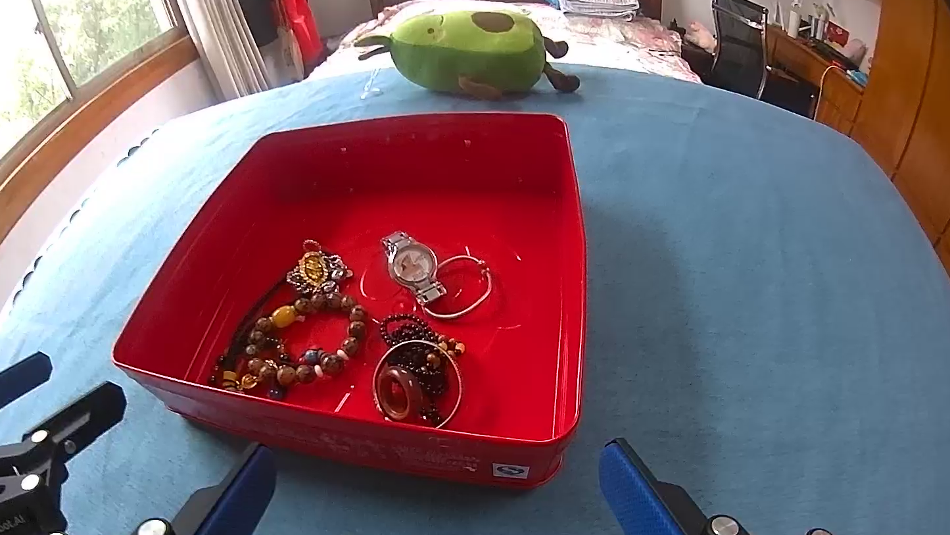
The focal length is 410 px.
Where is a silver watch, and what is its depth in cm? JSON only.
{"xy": [409, 261], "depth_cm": 25.1}
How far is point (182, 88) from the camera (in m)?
1.320
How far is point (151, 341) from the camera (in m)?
0.211
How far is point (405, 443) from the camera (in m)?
0.149
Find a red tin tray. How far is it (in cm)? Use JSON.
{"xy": [478, 183], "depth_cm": 30.5}
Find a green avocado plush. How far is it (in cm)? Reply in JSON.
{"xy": [478, 53], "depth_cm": 36.1}
